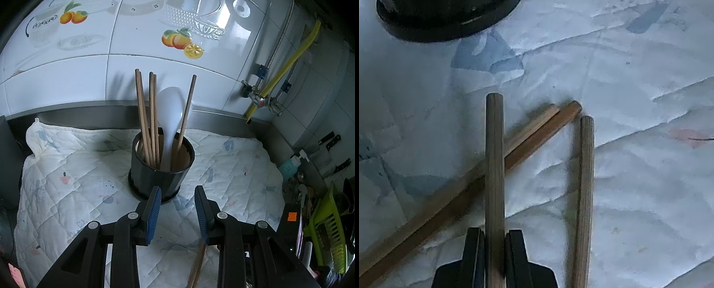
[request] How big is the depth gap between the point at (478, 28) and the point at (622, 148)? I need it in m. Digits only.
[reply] 0.040
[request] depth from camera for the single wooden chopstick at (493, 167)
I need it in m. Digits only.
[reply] 0.140
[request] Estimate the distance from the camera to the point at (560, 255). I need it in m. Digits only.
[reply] 0.135
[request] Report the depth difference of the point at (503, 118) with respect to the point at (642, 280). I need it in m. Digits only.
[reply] 0.042
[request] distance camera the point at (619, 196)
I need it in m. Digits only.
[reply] 0.148
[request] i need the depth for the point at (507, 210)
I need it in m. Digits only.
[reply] 0.147
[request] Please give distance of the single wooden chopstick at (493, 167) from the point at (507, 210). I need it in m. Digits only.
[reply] 0.022
